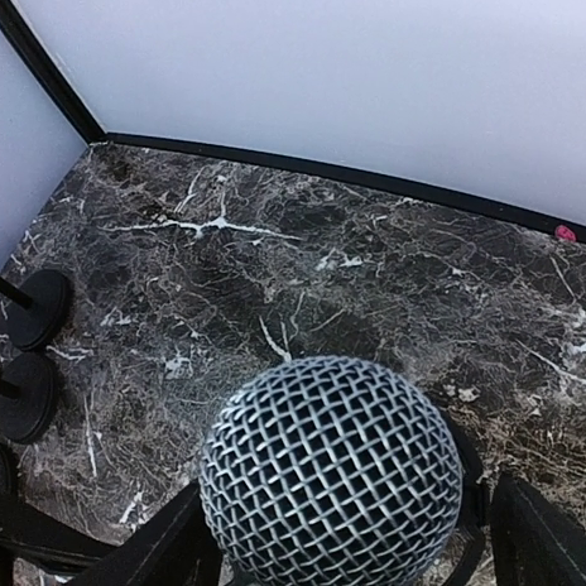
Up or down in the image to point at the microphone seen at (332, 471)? Up.
